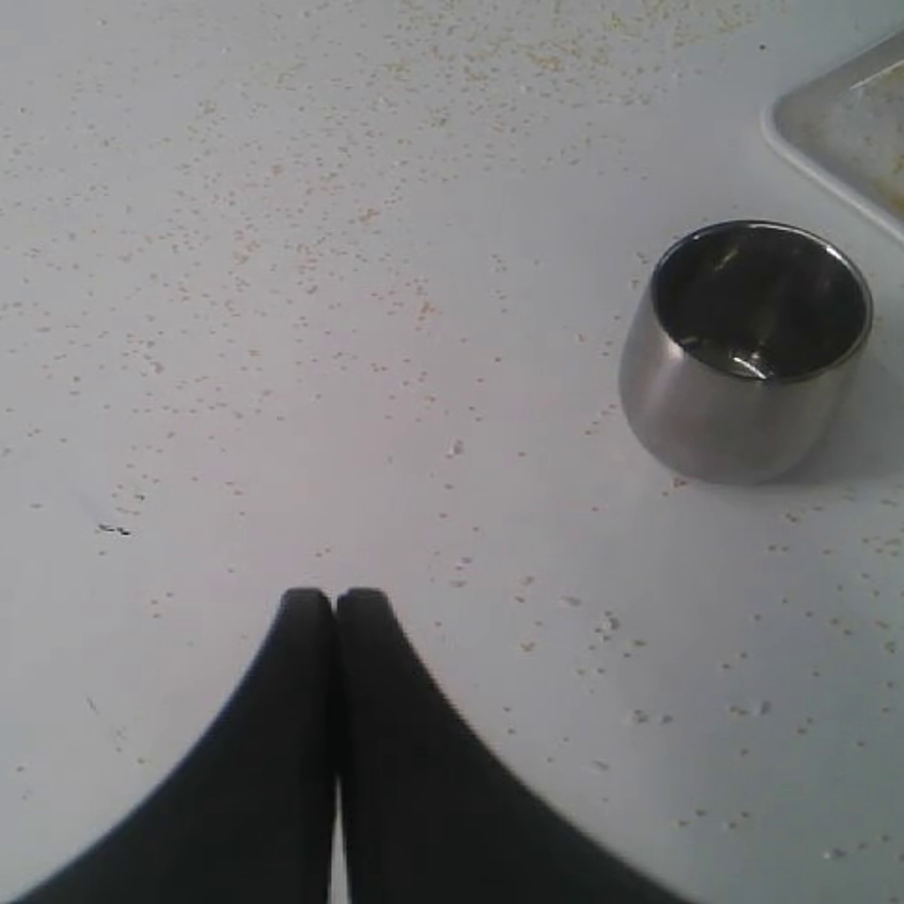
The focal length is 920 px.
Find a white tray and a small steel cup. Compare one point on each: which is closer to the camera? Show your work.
White tray: pixel (852, 127), depth ≈ 42.8 cm
Small steel cup: pixel (750, 328), depth ≈ 34.1 cm
Compare the depths: 34.1 < 42.8
Closer: small steel cup
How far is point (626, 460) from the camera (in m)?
0.357
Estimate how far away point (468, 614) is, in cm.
33.3
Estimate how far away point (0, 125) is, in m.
0.522
